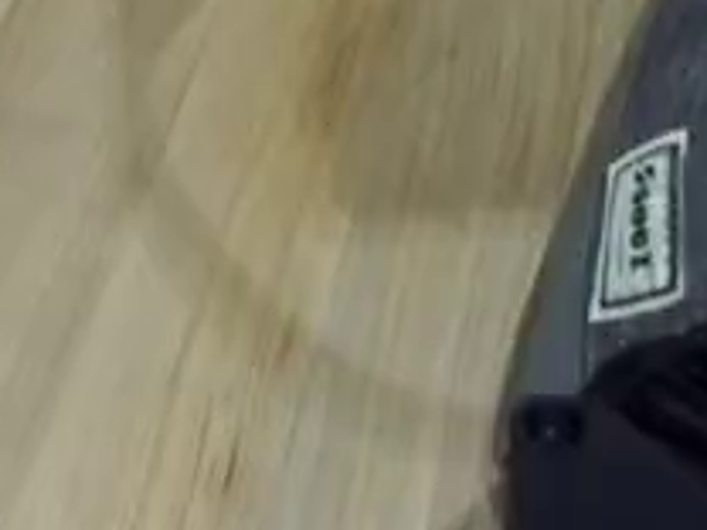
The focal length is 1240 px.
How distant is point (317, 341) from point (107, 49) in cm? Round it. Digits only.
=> 9
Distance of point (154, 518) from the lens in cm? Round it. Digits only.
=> 24
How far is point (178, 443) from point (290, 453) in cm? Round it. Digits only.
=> 2
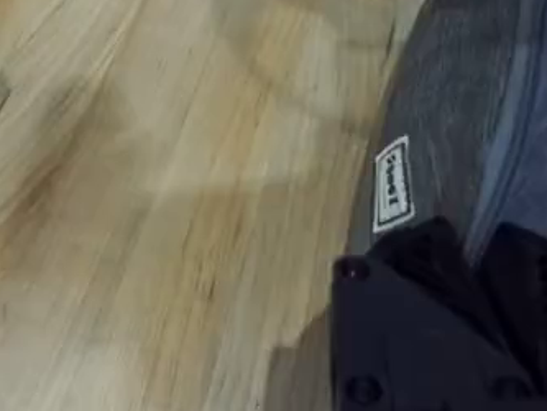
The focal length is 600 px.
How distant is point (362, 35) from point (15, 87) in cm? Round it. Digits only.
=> 18
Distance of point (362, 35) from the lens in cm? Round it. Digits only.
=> 33
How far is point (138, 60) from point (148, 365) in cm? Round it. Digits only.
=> 15
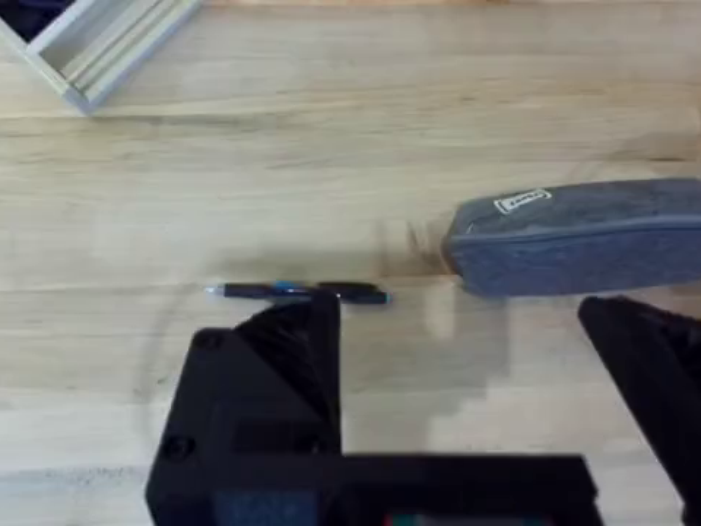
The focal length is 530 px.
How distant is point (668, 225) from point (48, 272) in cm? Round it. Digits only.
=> 45
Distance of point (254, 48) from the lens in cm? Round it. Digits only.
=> 44
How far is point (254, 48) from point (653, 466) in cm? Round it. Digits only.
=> 47
